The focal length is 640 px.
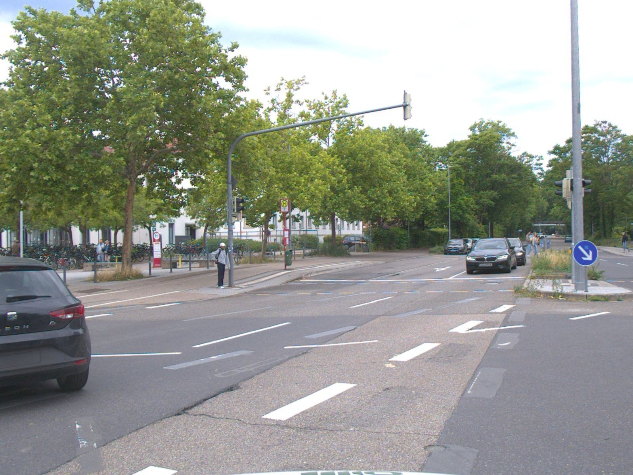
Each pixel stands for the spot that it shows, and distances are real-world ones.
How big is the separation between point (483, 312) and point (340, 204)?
112 feet

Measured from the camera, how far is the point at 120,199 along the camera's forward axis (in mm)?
30744

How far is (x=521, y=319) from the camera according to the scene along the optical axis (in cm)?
1205

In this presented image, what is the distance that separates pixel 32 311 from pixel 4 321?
240 mm

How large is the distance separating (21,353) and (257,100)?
3349 centimetres

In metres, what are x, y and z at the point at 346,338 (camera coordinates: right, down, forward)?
(0.48, 1.56, 10.38)

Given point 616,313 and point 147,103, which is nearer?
point 616,313

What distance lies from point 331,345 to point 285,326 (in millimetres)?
2620

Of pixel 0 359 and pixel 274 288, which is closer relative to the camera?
pixel 0 359

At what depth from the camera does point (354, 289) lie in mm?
22030

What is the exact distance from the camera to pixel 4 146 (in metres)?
23.6

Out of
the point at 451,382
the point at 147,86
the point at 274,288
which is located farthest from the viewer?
the point at 274,288

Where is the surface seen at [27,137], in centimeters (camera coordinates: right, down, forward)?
(-956, -316, 2117)

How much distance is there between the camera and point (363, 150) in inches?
2006

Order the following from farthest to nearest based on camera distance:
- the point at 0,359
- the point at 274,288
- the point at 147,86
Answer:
the point at 274,288 > the point at 147,86 > the point at 0,359

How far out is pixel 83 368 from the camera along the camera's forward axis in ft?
20.2

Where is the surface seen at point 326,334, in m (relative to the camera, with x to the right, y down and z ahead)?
(0.17, 1.57, 10.95)

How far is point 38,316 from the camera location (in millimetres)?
5946

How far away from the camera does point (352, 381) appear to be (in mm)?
7171

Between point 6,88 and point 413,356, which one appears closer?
point 413,356

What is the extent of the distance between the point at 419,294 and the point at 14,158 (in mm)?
13563

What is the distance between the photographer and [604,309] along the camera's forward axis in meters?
13.6

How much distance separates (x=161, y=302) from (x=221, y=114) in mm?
7292
